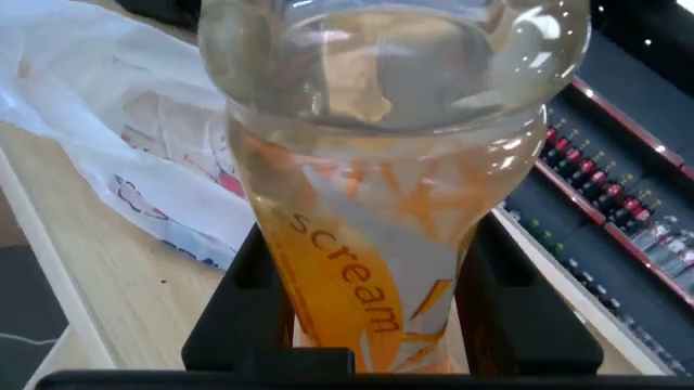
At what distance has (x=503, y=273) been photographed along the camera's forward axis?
0.085m

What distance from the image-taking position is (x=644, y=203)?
152.8 cm

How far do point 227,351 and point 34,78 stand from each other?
0.310 meters

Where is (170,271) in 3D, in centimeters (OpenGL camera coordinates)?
(-13.8, -5.9, -27.4)

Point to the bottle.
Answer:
(378,195)

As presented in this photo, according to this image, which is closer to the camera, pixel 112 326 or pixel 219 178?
pixel 112 326

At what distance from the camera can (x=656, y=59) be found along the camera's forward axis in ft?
5.270

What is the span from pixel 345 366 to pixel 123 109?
40.5 centimetres

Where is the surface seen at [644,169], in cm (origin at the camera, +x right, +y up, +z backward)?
(127.7, 11.2, -152.5)

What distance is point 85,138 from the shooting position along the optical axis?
241 mm

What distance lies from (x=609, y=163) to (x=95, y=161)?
6.189 ft

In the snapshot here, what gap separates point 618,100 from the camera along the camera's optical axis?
1.670 meters

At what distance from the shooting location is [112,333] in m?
0.221

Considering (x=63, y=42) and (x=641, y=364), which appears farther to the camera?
(x=641, y=364)

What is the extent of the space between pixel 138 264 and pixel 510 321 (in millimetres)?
269

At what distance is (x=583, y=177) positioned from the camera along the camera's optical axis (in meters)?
1.624

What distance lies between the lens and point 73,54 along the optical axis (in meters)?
0.299

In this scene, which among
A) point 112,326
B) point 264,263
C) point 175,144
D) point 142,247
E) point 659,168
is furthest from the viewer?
point 659,168
